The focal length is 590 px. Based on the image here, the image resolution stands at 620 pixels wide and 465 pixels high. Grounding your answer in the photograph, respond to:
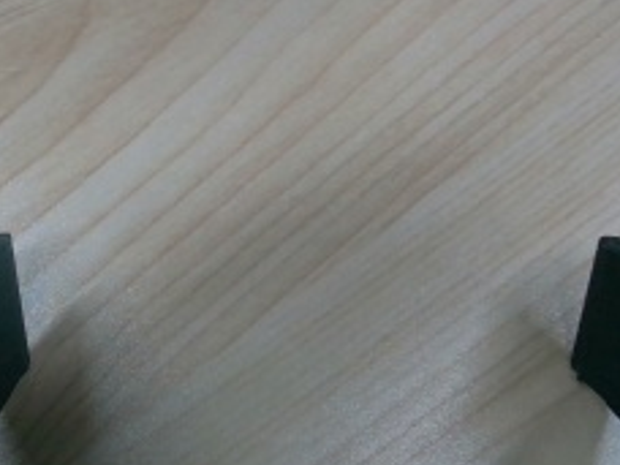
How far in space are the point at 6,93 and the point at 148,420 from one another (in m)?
0.092

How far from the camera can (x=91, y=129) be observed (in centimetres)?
14.8

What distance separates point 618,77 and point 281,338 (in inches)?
4.76

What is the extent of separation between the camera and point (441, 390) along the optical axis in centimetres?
14.1

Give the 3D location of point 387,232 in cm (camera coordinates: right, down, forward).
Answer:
(1.9, 0.0, 15.1)

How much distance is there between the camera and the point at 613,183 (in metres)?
0.164

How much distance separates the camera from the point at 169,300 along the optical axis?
0.138 m

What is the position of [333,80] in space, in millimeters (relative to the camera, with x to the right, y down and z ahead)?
(6, -41, 163)

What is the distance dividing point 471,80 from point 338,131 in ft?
0.136

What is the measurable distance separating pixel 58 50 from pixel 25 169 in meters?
0.037

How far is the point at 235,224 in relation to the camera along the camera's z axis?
14.6 centimetres

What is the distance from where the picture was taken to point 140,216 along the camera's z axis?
143mm

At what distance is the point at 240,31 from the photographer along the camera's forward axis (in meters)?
0.164

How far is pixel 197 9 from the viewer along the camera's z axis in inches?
6.52

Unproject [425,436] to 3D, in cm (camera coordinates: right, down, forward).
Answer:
(2.6, 4.7, 13.7)

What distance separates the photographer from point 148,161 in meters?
0.147

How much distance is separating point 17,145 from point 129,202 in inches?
1.30

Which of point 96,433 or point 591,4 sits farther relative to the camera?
point 591,4

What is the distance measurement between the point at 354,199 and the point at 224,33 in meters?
0.059
